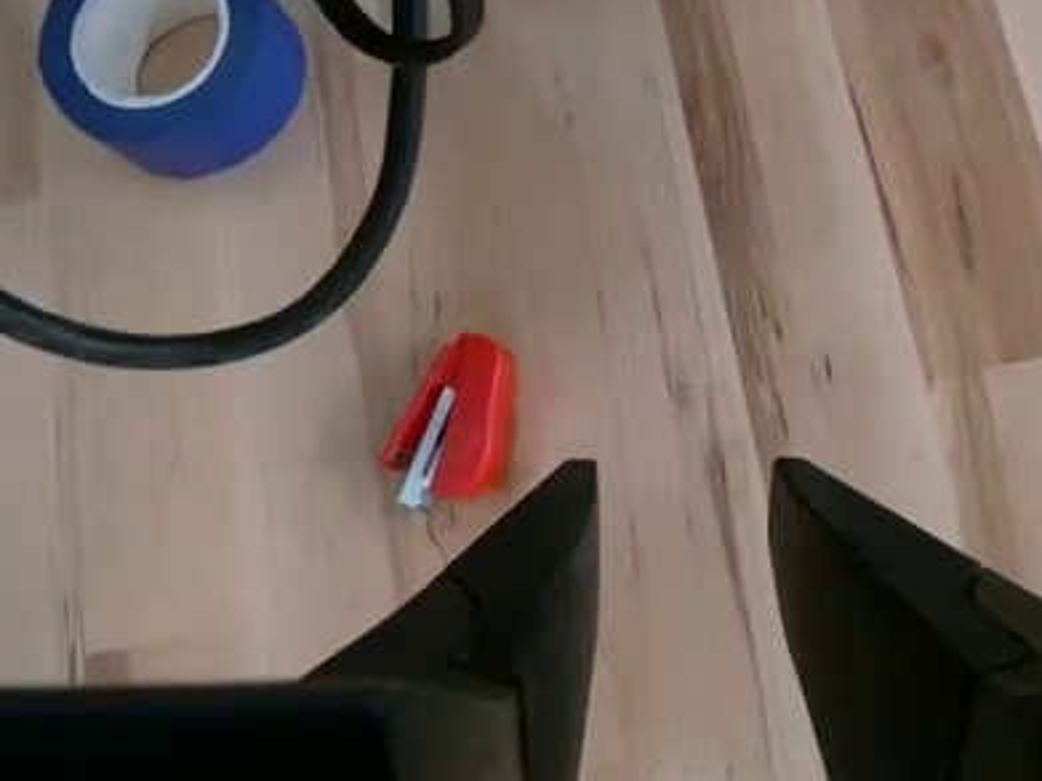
the small red stapler depth estimate: 21 centimetres.
the small red stapler real width: 3 centimetres.
the small red stapler actual length: 4 centimetres.
